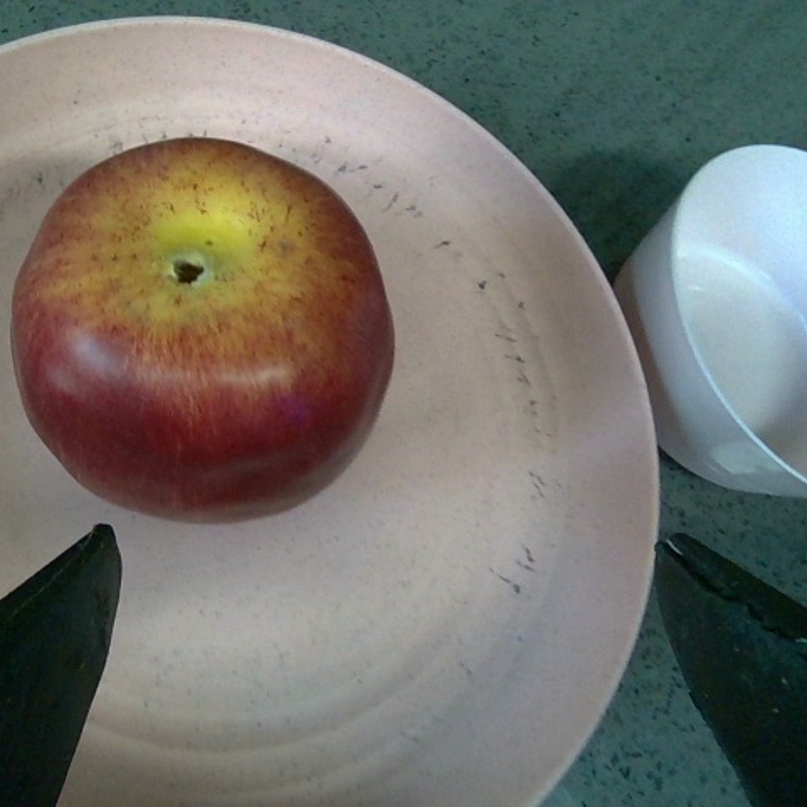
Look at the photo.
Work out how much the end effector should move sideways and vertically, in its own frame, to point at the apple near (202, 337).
left 2.9cm, up 2.4cm
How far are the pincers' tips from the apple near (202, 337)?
approx 4.6cm
